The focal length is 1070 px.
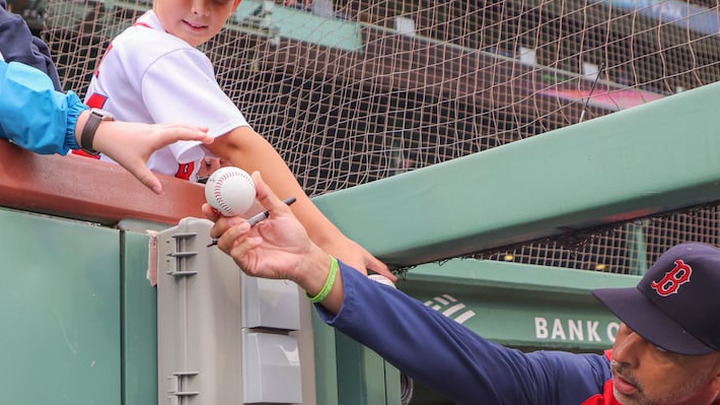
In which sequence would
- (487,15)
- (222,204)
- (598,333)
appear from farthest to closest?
(487,15) → (598,333) → (222,204)

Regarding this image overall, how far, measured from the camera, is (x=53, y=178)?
1885 mm

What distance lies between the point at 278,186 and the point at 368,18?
18.9 ft

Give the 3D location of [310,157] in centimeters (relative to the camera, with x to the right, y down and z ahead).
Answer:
(-26, -24, 573)

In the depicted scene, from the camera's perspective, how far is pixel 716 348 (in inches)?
84.1

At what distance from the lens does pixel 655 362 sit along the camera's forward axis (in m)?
2.19

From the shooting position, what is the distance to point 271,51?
7909mm

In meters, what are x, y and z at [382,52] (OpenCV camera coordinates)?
(0.15, -1.01, 7.31)

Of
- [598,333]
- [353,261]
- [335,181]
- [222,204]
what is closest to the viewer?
[222,204]

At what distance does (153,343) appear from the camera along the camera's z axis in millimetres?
1960

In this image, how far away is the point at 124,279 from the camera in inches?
76.6

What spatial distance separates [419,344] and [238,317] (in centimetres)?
34

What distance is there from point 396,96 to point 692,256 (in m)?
5.47

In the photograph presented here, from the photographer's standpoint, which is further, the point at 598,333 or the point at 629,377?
the point at 598,333

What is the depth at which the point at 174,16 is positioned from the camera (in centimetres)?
262

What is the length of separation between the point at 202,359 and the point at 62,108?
507 millimetres

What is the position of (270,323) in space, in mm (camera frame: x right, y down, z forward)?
(-165, 222, 1967)

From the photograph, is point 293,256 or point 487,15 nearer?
point 293,256

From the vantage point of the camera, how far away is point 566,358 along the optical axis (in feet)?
7.93

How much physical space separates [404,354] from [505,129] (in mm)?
5484

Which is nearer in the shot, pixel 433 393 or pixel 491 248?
pixel 491 248

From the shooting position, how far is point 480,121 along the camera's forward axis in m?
7.41

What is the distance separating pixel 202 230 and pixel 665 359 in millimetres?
939
